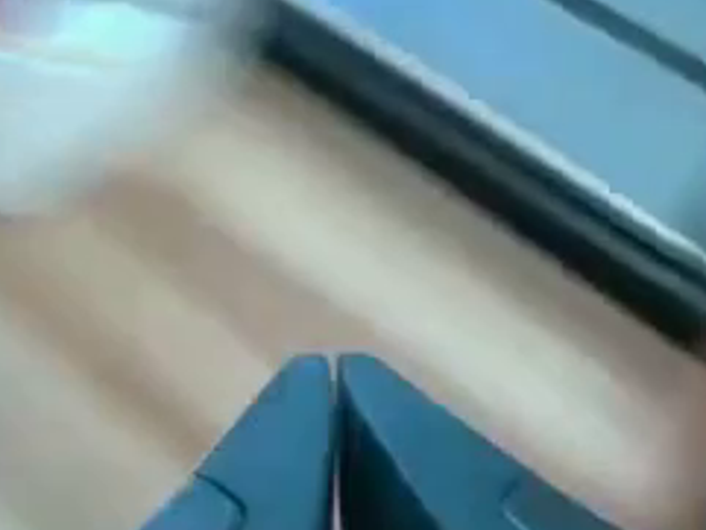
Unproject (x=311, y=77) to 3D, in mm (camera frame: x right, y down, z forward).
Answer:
(-16, -71, 359)

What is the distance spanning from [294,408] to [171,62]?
282 millimetres

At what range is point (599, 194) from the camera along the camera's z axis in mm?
352

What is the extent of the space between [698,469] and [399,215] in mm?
121

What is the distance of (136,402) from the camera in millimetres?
271

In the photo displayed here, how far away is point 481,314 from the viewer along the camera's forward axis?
1.029 feet

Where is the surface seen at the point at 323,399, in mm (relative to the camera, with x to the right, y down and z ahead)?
(-3, 13, 92)

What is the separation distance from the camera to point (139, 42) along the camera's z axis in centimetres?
35.1

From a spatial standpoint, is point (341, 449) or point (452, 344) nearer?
point (341, 449)

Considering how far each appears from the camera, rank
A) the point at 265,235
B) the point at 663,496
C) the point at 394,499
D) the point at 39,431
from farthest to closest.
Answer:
the point at 265,235, the point at 663,496, the point at 39,431, the point at 394,499

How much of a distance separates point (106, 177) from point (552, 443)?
0.165 meters

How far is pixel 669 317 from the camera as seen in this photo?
0.328 meters

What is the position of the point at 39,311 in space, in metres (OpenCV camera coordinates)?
(-0.095, 0.014, 0.280)

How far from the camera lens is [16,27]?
34.2cm

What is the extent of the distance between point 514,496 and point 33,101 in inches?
11.47

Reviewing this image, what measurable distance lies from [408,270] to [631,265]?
7.8 centimetres

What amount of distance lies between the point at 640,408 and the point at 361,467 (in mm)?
236

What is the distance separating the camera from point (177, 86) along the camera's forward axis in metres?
0.343

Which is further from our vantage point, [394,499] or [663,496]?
[663,496]

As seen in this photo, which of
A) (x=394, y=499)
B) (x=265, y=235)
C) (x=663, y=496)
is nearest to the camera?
(x=394, y=499)

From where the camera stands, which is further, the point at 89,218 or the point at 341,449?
the point at 89,218

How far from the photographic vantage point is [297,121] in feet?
1.133

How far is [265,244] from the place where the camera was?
312mm
